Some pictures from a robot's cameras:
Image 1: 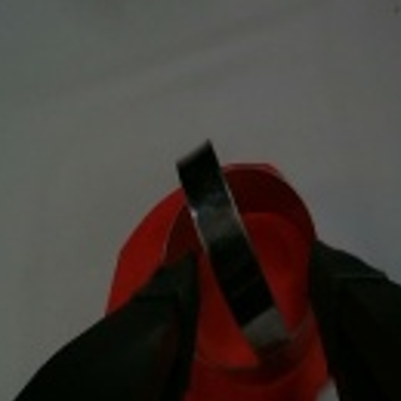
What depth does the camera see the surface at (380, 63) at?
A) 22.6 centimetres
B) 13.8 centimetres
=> A
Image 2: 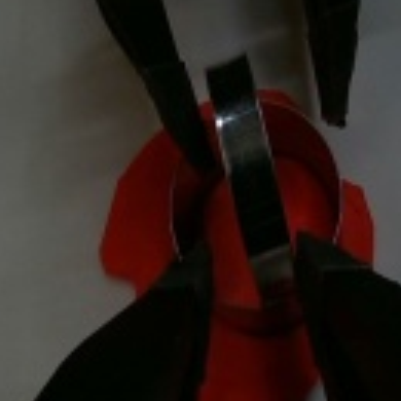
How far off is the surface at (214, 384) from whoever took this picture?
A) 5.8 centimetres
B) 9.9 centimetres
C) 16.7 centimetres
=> C
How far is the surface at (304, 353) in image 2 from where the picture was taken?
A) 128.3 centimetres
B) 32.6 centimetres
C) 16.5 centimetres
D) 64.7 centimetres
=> C
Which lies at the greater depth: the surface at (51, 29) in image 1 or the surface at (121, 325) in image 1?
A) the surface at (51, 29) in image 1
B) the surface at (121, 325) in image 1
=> A
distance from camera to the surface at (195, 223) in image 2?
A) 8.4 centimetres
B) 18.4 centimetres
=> B
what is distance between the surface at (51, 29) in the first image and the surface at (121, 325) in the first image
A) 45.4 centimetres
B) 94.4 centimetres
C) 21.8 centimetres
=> C
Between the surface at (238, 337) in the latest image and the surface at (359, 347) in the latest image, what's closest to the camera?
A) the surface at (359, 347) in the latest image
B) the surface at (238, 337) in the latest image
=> A
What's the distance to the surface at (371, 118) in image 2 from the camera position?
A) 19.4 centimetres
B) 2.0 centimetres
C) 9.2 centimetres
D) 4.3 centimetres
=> A
